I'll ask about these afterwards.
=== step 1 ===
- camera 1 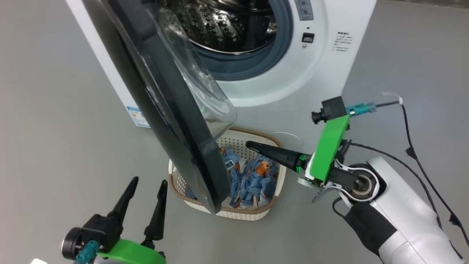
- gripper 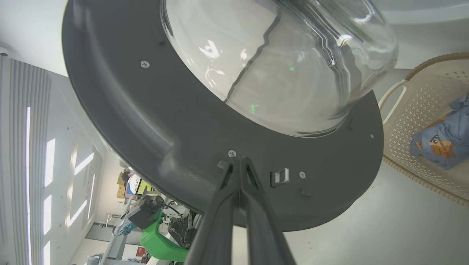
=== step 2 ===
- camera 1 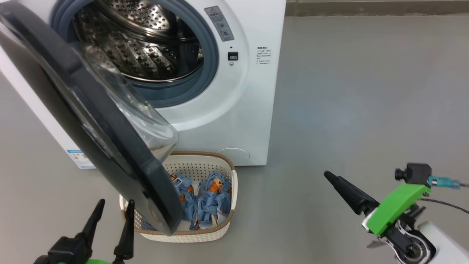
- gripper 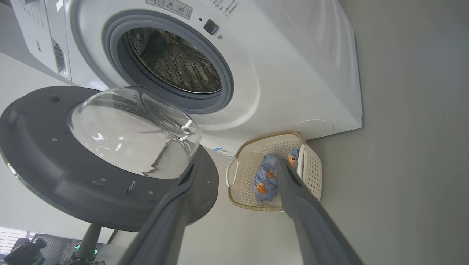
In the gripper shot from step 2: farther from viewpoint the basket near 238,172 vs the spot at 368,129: the basket near 238,172
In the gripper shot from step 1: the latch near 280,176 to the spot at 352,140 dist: 10.8 cm
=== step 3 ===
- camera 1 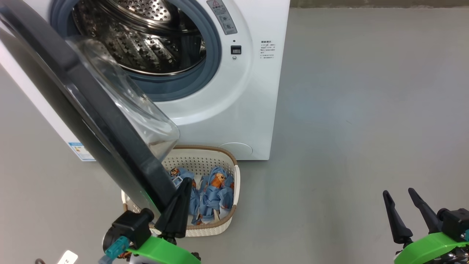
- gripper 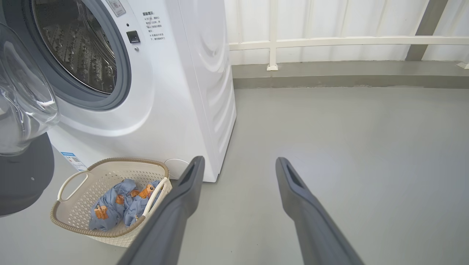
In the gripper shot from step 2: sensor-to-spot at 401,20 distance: 54.7 cm
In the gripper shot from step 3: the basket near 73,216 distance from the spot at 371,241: 77.3 cm
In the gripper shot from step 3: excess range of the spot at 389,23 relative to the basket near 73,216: 43.1 cm
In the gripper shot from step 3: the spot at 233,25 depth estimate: 106.9 cm
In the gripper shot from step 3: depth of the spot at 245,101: 104.0 cm
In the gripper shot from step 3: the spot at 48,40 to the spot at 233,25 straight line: 86.5 cm
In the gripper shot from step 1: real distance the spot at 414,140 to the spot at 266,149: 43.9 cm
